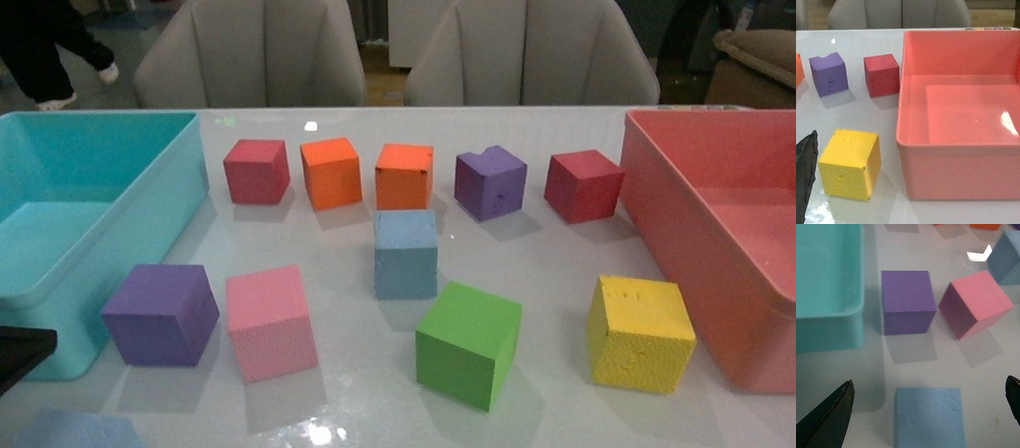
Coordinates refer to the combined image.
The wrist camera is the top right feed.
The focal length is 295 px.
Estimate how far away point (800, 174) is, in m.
0.09
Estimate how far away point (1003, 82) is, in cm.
61.1
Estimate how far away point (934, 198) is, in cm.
37.1
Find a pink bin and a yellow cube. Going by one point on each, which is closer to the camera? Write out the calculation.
Pink bin: pixel (990, 113), depth ~ 52.5 cm
Yellow cube: pixel (848, 163), depth ~ 35.2 cm
Comparison: 35.2 < 52.5
Answer: yellow cube
